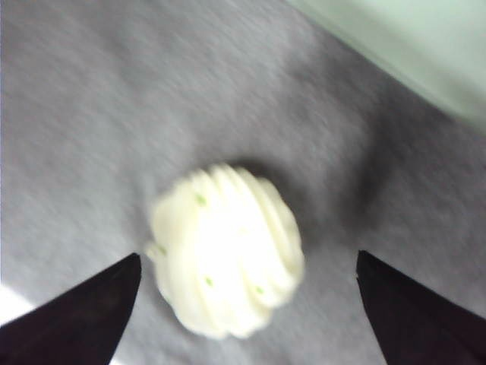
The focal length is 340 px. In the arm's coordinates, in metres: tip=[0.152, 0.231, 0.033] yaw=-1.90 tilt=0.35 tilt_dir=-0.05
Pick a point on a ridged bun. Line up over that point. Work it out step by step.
Ridged bun: at (226, 259)
Going straight down, the gripper lands at: (251, 263)
Gap right in the image ≈ -0.008 m
Gap up in the image ≈ 0.005 m
Image right, in the arm's axes = (cos(yaw), sin(yaw)) = (cos(-1.90), sin(-1.90)) = (-0.323, -0.946)
Image up, in the arm's axes = (-sin(yaw), cos(yaw)) = (0.946, -0.323)
Move = gap right × image right + gap up × image up = -0.008 × (-0.323, -0.946) + 0.005 × (0.946, -0.323) = (0.007, 0.006) m
Goal = tip + move = (0.152, 0.231) + (0.007, 0.006) = (0.159, 0.237) m
Length of the move = √(0.007² + 0.006²) = 0.009 m
Lined up already (within 0.02 m)? 0.009 < 0.02, so yes
